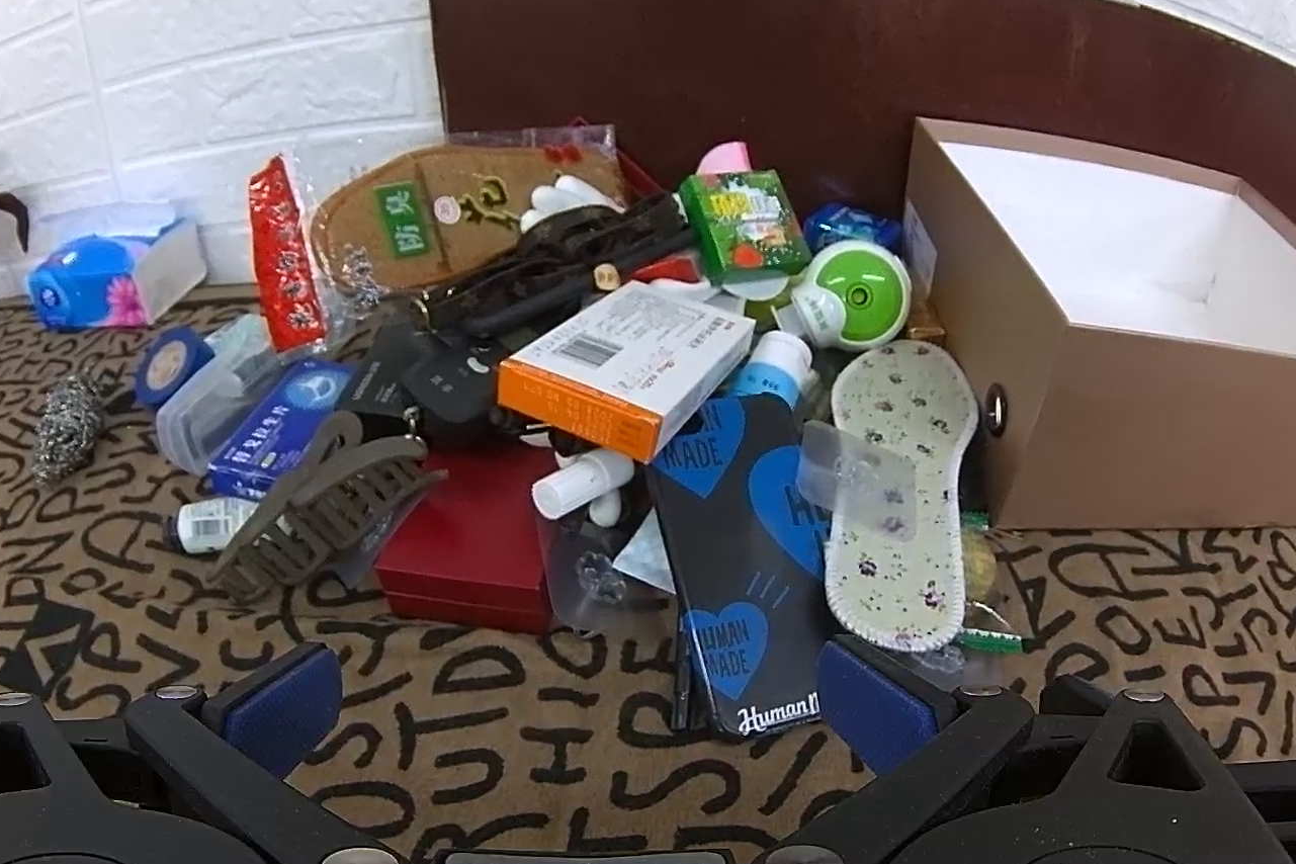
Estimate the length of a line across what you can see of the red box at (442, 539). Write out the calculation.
Physical size ≈ 6.1 cm
Edge pixels: (390, 539), (537, 539)
Size in pixels = 537 − 390 = 147 px
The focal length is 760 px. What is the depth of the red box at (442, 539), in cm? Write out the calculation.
Distance from the camera = focal length × physical size ÷ size in pixels = 760 × 6.1 ÷ 147 = 31.5 cm
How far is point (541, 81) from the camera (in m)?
0.47
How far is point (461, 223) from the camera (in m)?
0.39
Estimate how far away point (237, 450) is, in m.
0.35
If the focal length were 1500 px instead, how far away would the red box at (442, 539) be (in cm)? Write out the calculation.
Distance from the camera = focal length × physical size ÷ size in pixels = 1500 × 6.1 ÷ 147 = 62.2 cm
